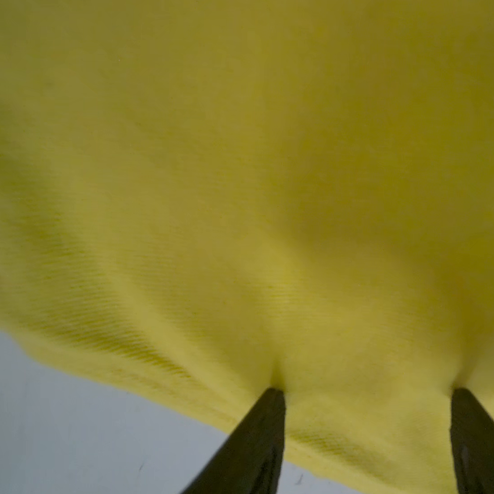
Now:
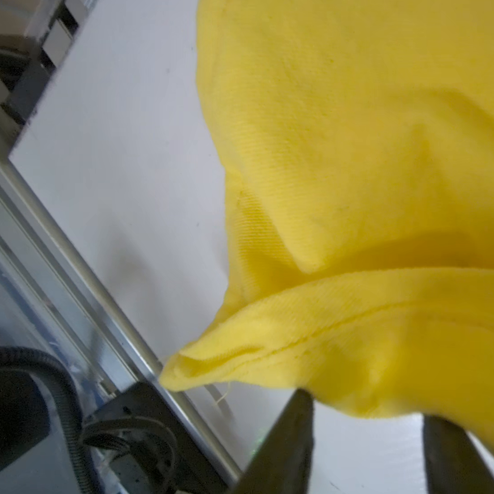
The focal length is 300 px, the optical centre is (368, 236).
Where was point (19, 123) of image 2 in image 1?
out of view
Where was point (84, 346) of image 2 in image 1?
out of view
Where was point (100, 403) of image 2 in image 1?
out of view
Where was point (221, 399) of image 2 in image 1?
out of view
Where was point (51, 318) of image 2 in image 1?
out of view
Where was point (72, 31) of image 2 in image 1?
out of view
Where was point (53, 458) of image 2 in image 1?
out of view
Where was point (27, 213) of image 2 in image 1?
out of view
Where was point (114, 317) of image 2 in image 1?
out of view
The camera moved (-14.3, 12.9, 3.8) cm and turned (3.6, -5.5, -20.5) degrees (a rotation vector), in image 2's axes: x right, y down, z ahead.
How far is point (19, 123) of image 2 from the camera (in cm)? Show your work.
Same point in image 1: out of view, so can't triangulate
Estimated depth ≈ 18.3 cm
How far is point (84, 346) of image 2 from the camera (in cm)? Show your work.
Same point in image 1: out of view, so can't triangulate
Estimated depth ≈ 19.2 cm
